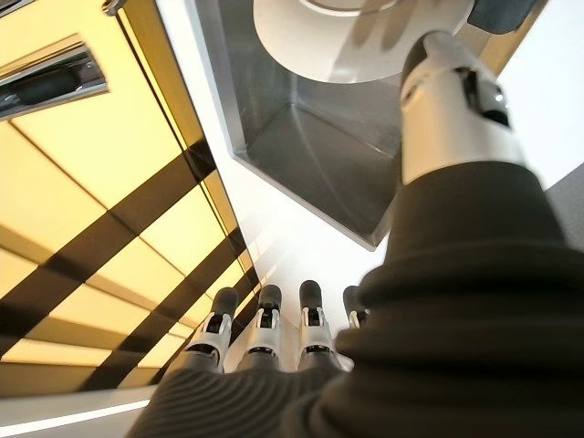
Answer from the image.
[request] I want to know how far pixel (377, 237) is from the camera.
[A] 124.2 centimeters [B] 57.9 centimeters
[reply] [B] 57.9 centimeters
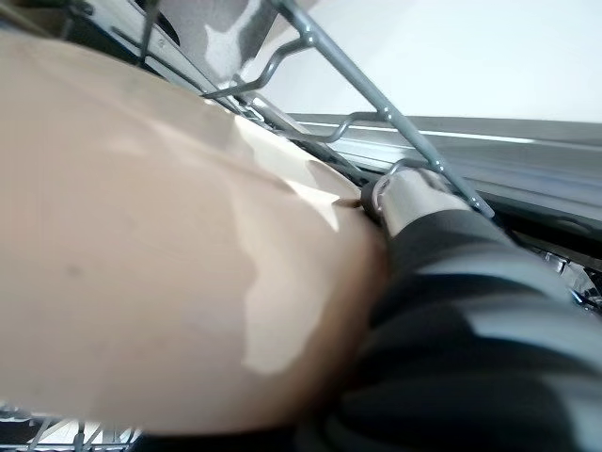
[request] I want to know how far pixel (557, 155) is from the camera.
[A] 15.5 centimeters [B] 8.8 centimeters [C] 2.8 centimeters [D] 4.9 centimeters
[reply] [A] 15.5 centimeters
